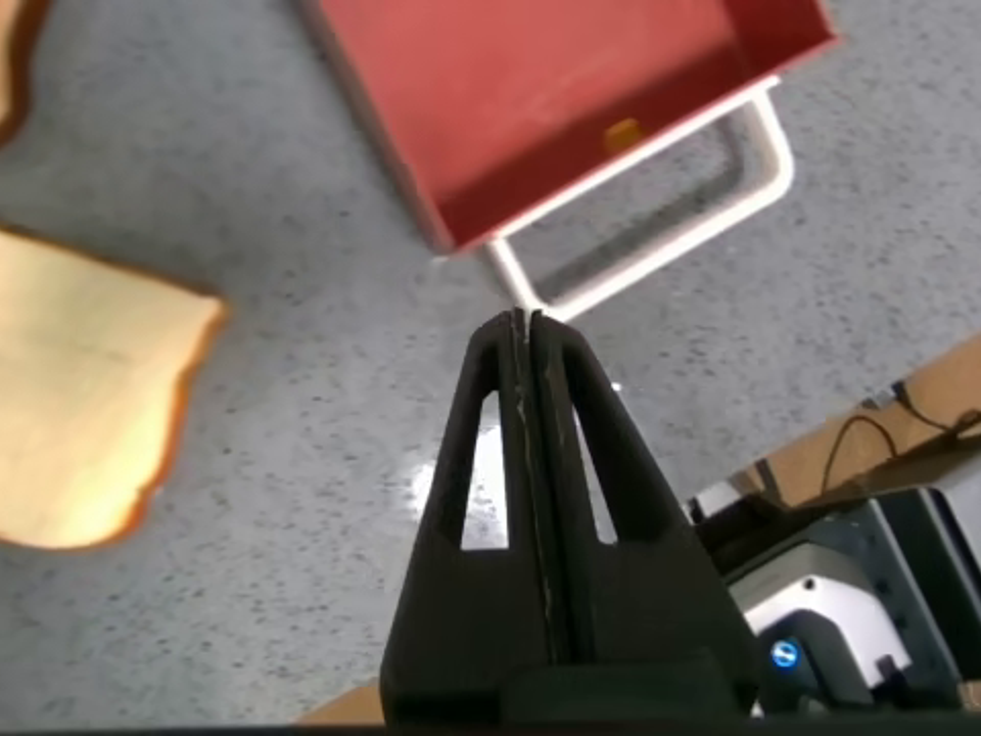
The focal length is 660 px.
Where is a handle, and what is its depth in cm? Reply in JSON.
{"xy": [661, 252], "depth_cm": 30.9}
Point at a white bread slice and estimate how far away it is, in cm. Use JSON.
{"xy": [76, 338], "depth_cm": 28.5}
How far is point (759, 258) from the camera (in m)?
0.35
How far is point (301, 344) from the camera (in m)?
0.32
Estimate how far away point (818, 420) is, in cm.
36.8
